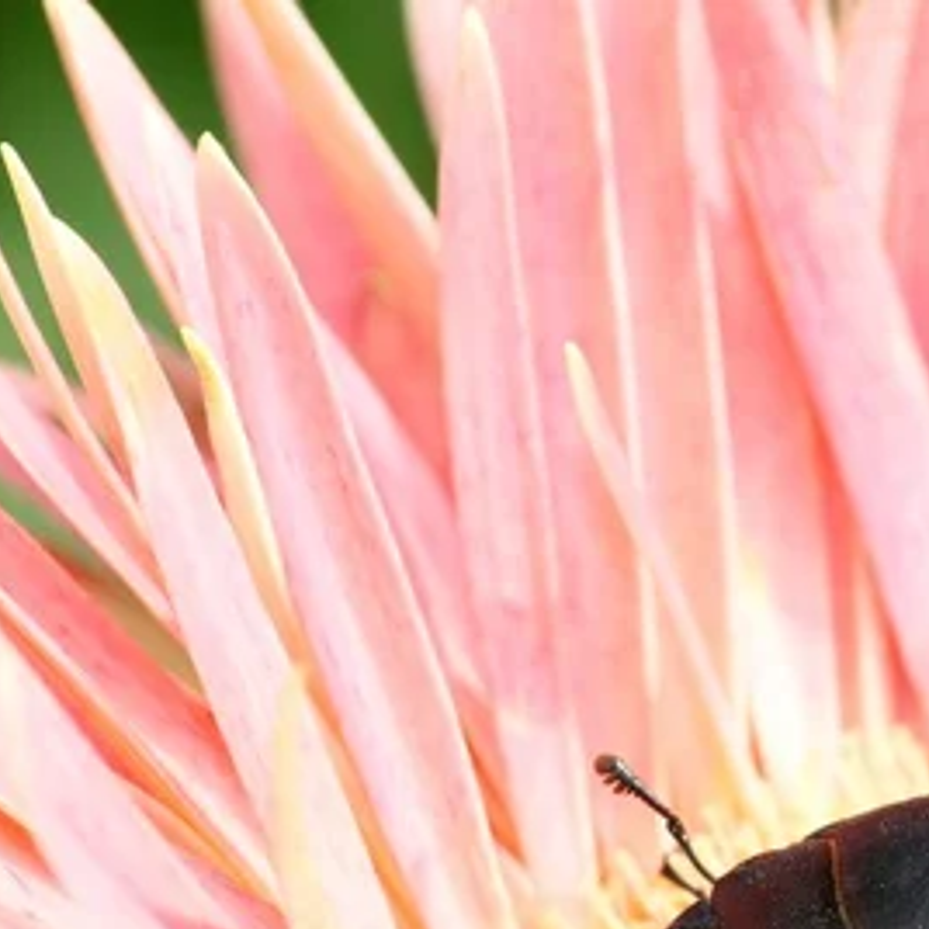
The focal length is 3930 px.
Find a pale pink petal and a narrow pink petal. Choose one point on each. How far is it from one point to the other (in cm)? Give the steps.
Pale pink petal: at (251, 667), depth ≈ 10.8 cm
Narrow pink petal: at (511, 483), depth ≈ 12.2 cm
Gap in the image plane ≈ 0.8 cm
Depth gap = 12.2 - 10.8 = 1.4 cm
Straight-line distance = √(gap in the image plane² + depth gap²) = √(0.8² + 1.4²) = 1.6 cm
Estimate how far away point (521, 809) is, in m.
0.125
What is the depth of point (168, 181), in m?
0.114
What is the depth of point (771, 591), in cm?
13.2
